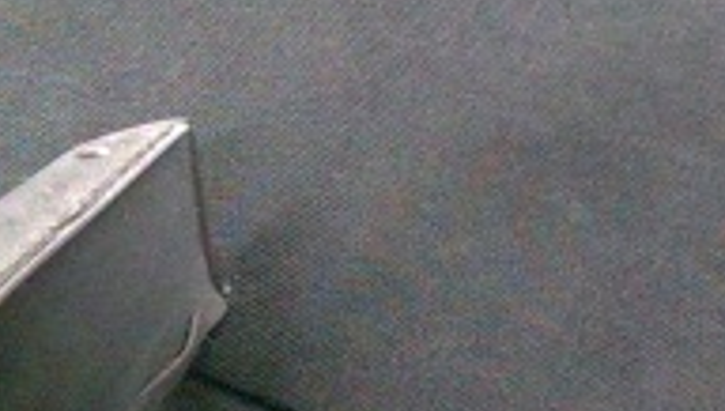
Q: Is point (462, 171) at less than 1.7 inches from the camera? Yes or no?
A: No.
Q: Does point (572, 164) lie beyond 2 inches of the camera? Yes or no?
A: Yes.
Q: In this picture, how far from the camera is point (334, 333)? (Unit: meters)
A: 0.101 meters.
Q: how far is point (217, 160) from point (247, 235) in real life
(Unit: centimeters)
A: 1.2 centimeters.
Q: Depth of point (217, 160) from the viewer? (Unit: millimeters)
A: 111 millimeters.
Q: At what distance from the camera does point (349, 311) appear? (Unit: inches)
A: 4.0 inches.
